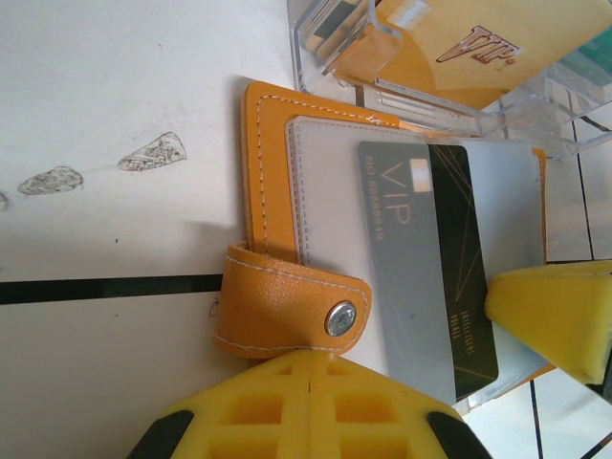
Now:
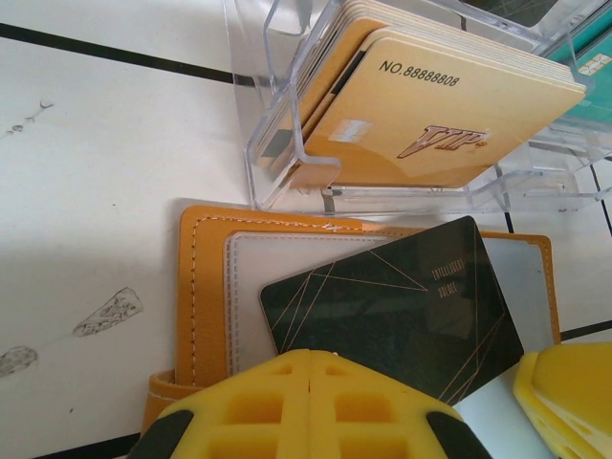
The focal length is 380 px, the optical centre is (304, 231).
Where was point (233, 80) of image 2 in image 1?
out of view
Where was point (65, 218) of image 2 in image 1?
[113, 45]
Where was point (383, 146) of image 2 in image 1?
[429, 40]
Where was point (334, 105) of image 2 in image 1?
out of view
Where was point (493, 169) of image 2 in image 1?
[499, 108]
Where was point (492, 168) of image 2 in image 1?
[498, 107]
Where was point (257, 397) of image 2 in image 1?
on the gripper
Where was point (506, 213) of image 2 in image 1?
hidden
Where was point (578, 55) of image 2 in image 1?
out of view
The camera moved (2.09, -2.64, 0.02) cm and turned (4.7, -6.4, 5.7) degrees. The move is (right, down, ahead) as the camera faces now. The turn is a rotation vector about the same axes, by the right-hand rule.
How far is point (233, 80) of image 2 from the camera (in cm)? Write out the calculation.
In image 1: out of view, so can't triangulate
Estimated depth ≈ 12.0 cm
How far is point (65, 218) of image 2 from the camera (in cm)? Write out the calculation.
In image 1: (113, 45)
Lens distortion: small
Without the rotation = (113, 45) rotated by (-4.7, 6.4, -5.7) degrees = (154, 106)
Disparity in y = 106 - 218 = -112 px
Pixels from centre = 106 - 231 = -125 px
Depth = (focal length × move down - pixels from centre × move ahead) / disparity = (380 × (-2.64) - (-125) × 0.02) / (-112) = (-1003.2 - (-2.5)) / (-112) = -1000.7 / (-112) = 8.9 cm
